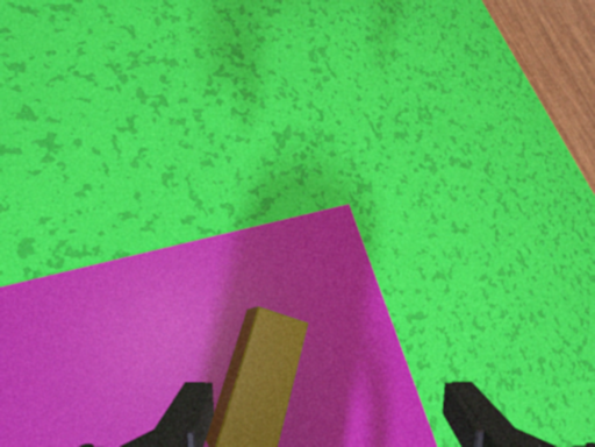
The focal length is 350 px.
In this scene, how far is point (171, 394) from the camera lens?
0.171 metres

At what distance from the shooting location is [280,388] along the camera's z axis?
0.542ft

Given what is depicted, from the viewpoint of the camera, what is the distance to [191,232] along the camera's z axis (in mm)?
196

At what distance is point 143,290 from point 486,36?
1.286ft

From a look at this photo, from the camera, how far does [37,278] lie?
0.164 metres

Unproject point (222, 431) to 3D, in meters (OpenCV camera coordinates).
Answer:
(-0.032, 0.089, 0.152)

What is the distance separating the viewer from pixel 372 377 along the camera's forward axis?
21.1 centimetres

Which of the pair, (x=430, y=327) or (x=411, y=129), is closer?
(x=430, y=327)

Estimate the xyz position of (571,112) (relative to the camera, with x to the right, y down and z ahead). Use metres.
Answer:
(1.382, -0.560, 1.792)

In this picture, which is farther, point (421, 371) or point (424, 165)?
point (424, 165)

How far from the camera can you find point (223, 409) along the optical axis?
0.525ft

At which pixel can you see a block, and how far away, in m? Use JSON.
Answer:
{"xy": [258, 381], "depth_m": 0.163}

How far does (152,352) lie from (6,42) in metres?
0.181

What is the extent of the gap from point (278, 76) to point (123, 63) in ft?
0.321

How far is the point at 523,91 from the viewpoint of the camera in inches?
13.98

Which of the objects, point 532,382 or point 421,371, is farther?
point 532,382

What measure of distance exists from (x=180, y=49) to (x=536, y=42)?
2267 millimetres

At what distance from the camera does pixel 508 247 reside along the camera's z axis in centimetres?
28.4
